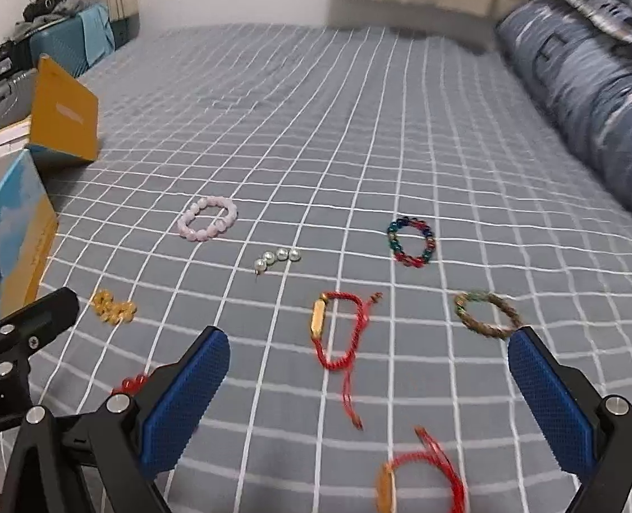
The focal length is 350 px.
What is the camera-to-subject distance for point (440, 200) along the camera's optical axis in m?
0.412

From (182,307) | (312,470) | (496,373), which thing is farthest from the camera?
(182,307)

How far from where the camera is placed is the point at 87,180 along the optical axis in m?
0.453

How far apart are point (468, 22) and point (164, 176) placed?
1079mm

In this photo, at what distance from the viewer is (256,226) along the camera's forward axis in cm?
37.7

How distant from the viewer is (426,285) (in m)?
0.315

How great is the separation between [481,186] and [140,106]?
0.749 meters

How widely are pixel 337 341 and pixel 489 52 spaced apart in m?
1.123

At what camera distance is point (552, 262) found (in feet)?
1.051

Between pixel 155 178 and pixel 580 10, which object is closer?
pixel 155 178

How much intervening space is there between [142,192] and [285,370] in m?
0.324

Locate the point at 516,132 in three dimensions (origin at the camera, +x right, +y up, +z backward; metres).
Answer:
(0.415, 0.262, -0.604)

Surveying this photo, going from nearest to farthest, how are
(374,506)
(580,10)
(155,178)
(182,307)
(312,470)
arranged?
1. (374,506)
2. (312,470)
3. (182,307)
4. (155,178)
5. (580,10)

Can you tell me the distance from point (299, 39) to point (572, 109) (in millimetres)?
828

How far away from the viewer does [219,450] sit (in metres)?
0.211

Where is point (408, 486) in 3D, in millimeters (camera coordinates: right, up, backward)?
(54, -156, -189)

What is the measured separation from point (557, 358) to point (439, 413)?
0.416 feet

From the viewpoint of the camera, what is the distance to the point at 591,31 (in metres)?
0.463

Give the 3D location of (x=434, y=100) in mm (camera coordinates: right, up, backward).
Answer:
(262, 359, -700)

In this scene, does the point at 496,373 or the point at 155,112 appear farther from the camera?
the point at 155,112

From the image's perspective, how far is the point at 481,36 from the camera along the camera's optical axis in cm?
91.5

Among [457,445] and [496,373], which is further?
[496,373]

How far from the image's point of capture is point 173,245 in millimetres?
352
